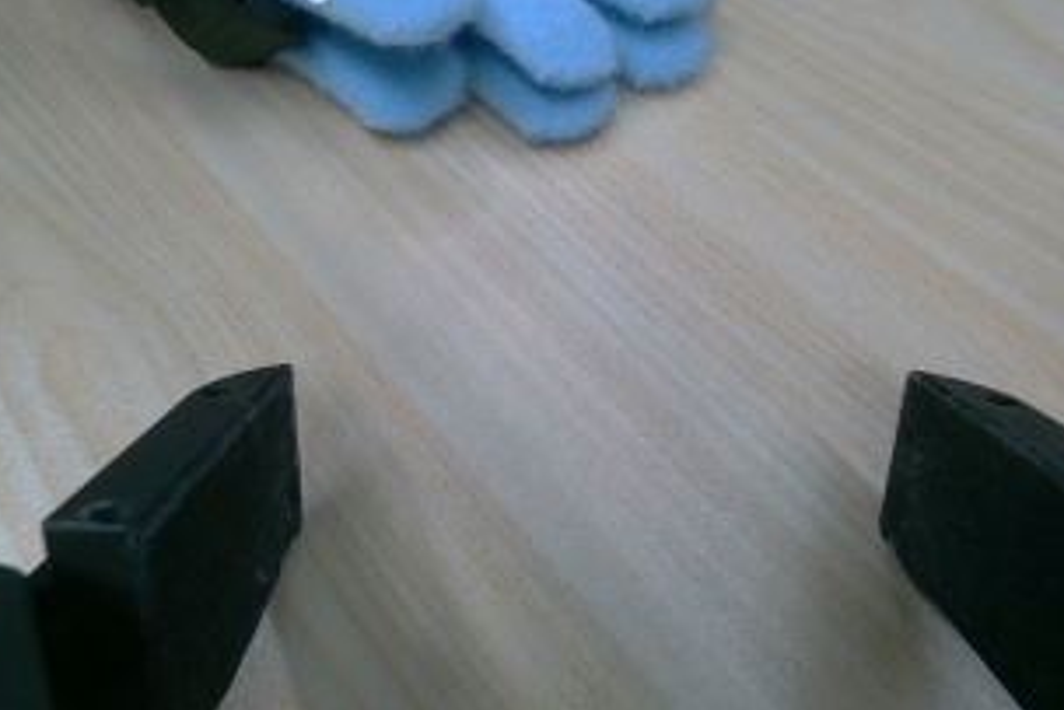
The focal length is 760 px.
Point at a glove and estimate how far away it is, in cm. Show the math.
Location: (509, 19)
Endpoints: (309, 36), (708, 36)
Size in the image = 708 - 309 = 399 px
Real size ≈ 7.2 cm
Distance = focal length * real size / size in the image = 760 * 7.2 / 399 = 13.7 cm
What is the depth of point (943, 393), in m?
0.08
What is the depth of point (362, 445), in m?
0.11
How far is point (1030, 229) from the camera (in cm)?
12.6
